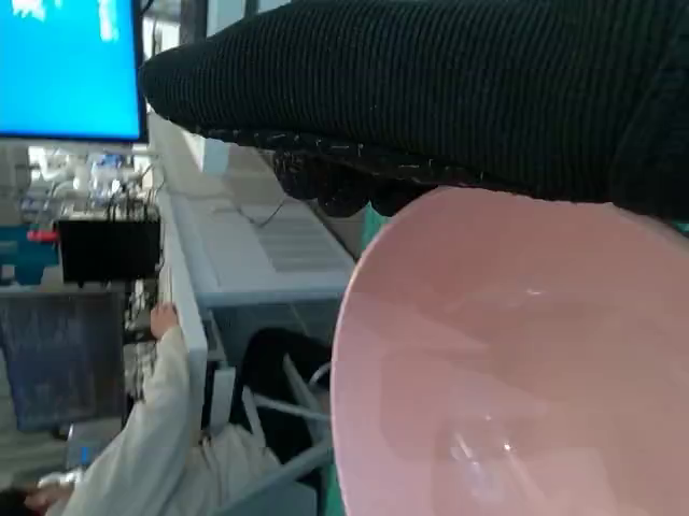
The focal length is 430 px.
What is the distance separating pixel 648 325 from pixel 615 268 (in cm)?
1.6

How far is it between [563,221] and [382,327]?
0.065 meters

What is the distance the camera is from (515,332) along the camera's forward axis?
0.137m

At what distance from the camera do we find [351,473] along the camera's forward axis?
147 millimetres

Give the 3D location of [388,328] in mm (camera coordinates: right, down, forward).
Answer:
(15, 24, 144)

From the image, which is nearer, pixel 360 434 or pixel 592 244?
pixel 592 244

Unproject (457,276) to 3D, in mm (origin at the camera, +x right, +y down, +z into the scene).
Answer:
(34, 6, 131)

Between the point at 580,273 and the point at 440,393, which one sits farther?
the point at 440,393

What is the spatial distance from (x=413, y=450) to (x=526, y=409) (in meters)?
0.041

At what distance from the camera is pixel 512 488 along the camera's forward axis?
145mm

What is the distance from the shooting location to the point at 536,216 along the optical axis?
107 mm

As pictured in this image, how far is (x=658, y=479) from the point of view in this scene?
0.111m

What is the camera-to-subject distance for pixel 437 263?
0.421 ft

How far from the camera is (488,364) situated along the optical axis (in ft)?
0.479

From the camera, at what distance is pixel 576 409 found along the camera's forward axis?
13.2 centimetres

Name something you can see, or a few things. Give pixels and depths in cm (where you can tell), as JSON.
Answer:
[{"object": "bowl", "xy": [506, 366], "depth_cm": 14.4}, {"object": "glove", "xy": [452, 97]}]

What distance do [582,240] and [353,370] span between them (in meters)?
0.083

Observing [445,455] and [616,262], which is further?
[445,455]
